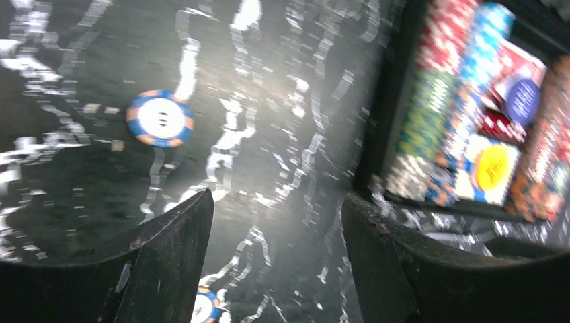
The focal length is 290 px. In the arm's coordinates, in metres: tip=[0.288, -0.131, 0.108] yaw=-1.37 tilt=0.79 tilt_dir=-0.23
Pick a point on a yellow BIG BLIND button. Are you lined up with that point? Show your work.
Yellow BIG BLIND button: at (493, 161)
Going straight down, the gripper lands at: (231, 168)
Offset right in the picture ≈ 0.262 m
Offset up in the picture ≈ -0.003 m
Picture right, in the arm's axes = (cos(yaw), sin(yaw)) = (cos(-1.37), sin(-1.37)) = (0.199, -0.980)
Picture up, in the arm's axes = (-sin(yaw), cos(yaw)) = (0.980, 0.199)
Move = offset right · picture right + offset up · picture up = 0.262 · (0.199, -0.980) + (-0.003) · (0.980, 0.199) = (0.049, -0.257) m
New position = tip + move = (0.288, -0.131) + (0.049, -0.257) = (0.337, -0.388) m
Distance to move = √(0.049² + (-0.257)²) = 0.262 m
Lined up (within 0.02 m)? 0.262 ≥ 0.02, so no
